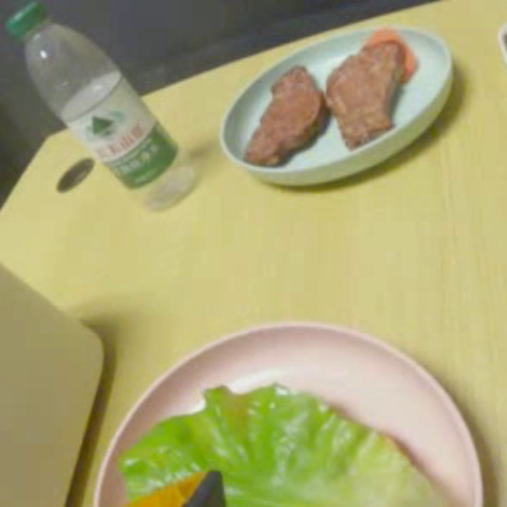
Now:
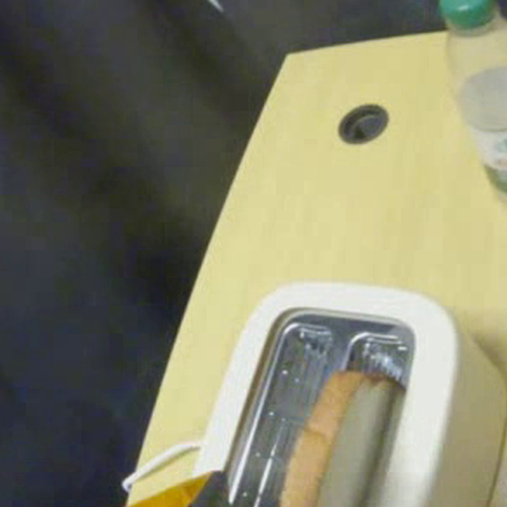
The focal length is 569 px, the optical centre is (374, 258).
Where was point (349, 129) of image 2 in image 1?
[65, 182]
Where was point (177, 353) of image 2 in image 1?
out of view
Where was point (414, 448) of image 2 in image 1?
out of view
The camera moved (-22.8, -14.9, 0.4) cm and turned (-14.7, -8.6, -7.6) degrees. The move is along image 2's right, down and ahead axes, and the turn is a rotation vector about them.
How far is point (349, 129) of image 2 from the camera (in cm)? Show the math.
In image 1: (65, 182)
Lens distortion: too large to triangulate
Depth ≈ 59.9 cm
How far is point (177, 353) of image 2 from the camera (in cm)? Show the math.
In image 1: out of view, so can't triangulate
Depth ≈ 51.0 cm
